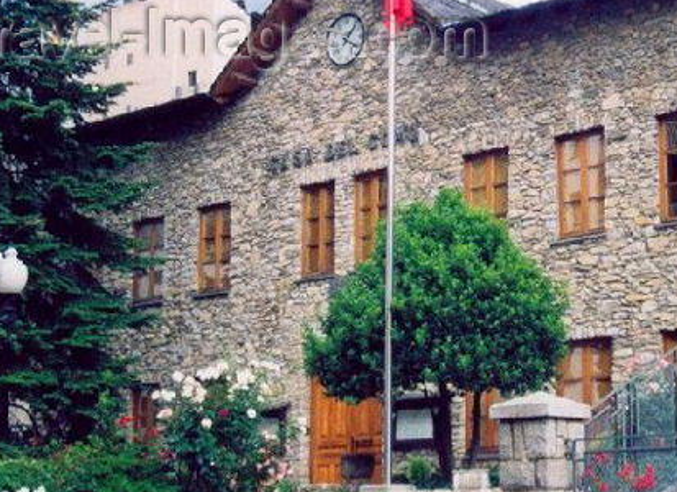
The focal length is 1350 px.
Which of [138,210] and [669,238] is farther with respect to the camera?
[138,210]

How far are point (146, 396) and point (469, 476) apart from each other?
38.2 feet

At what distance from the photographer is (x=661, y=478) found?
1157 cm

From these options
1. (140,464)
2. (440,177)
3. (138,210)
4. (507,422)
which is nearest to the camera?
(507,422)

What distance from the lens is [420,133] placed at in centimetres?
2181

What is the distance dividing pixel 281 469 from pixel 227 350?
594cm

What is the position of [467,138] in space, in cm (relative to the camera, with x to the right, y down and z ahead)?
(204, -169, 2114)

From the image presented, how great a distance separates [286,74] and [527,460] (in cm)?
1437

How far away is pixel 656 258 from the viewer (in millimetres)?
18542

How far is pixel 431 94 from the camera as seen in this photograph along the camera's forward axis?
71.5 feet

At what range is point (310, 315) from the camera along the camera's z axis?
22.9 metres

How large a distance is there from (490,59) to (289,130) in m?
4.48

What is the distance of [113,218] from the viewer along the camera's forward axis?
27.2 m

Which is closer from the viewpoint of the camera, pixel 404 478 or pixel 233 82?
pixel 404 478

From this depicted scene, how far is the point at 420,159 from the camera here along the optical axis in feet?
71.4

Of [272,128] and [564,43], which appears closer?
[564,43]

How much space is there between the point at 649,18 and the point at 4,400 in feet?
39.4

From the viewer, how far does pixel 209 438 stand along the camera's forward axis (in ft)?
58.2

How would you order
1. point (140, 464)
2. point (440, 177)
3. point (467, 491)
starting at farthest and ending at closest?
point (440, 177) > point (140, 464) > point (467, 491)

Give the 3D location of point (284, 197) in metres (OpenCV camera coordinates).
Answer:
(-0.95, -0.85, 23.81)

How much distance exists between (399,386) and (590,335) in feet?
10.8

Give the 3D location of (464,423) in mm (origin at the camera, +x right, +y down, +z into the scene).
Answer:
(1901, 2684, 20181)

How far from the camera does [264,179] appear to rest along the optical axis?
24.2 meters
